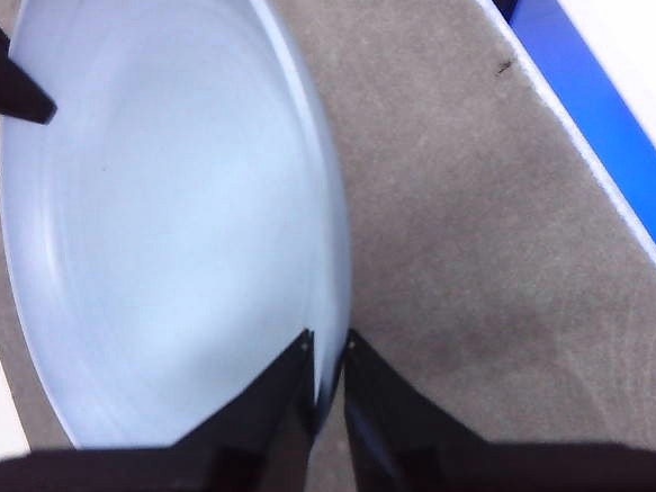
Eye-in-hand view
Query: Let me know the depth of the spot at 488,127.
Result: about 0.291 metres
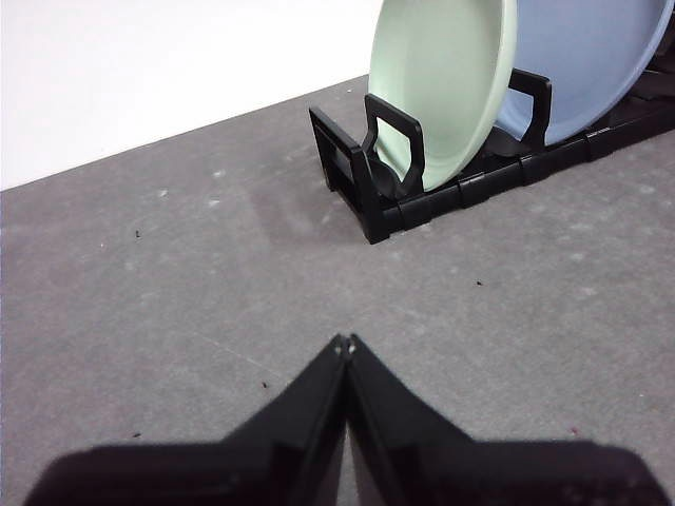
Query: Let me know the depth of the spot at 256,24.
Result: about 0.660 metres
